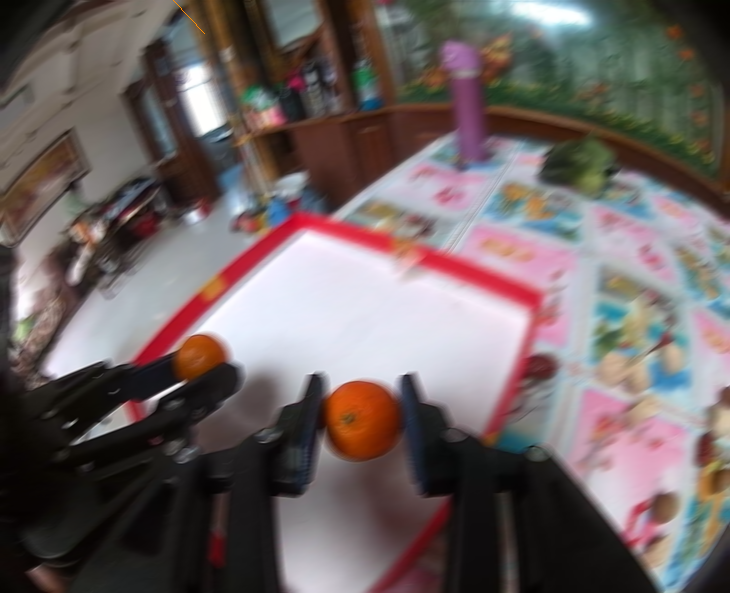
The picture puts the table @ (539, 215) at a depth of 0.278 m.
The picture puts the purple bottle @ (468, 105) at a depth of 0.349 m.
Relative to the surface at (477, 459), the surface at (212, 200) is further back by 2.975 m.
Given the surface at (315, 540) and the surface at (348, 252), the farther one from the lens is the surface at (348, 252).
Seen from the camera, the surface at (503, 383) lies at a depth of 0.162 m.
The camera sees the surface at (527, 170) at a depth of 0.366 m.
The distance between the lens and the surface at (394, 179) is 0.381 m.
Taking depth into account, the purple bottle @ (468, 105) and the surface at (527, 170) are 0.145 m apart.
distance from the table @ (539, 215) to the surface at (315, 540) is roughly 0.378 m
